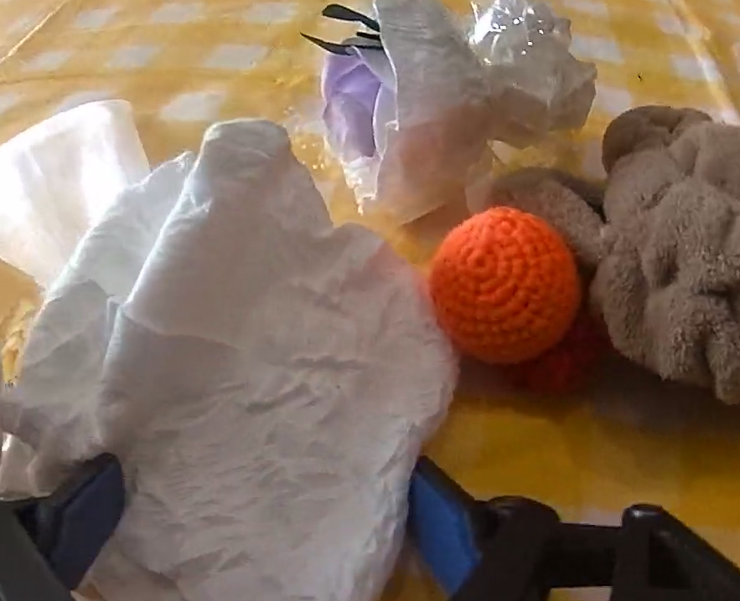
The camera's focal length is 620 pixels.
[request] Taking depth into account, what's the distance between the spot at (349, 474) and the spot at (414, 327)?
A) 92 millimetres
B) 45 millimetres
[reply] B
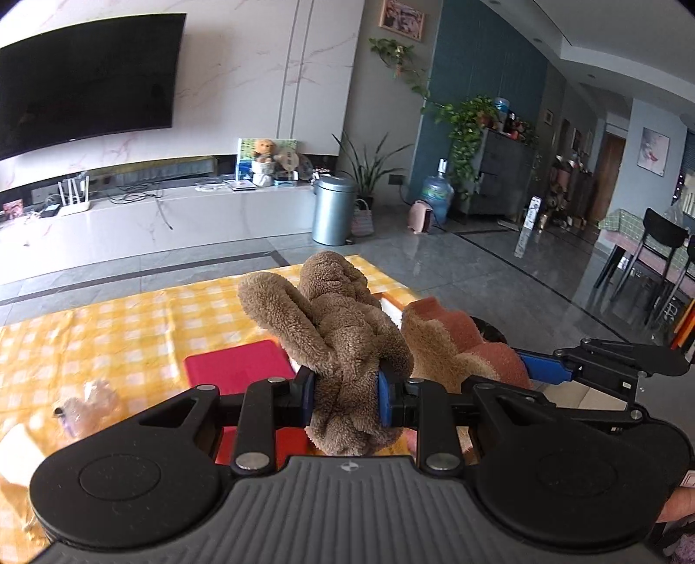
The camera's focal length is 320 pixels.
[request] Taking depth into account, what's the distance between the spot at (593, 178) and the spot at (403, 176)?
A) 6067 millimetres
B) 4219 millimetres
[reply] B
